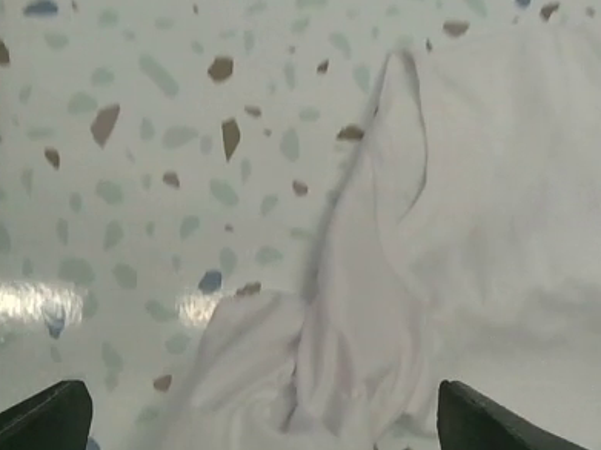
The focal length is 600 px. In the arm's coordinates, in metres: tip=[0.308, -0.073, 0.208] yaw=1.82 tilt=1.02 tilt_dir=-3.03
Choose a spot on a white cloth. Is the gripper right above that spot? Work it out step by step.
White cloth: at (549, 238)
Where the gripper would land: (200, 390)
Error right in the image ≈ 0.237 m
Error up in the image ≈ 0.105 m
Image right, in the arm's axes = (cos(yaw), sin(yaw)) = (cos(1.82), sin(1.82)) = (-0.247, 0.969)
Image up, in the arm's axes = (-sin(yaw), cos(yaw)) = (-0.969, -0.247)
Move = error right · image right + error up · image up = 0.237 · (-0.247, 0.969) + 0.105 · (-0.969, -0.247) = (-0.160, 0.204) m
Goal = tip + move = (0.308, -0.073) + (-0.160, 0.204) = (0.148, 0.131) m
Length of the move = √((-0.160)² + 0.204²) = 0.259 m
Lined up (within 0.02 m)? 0.259 ≥ 0.02, so no
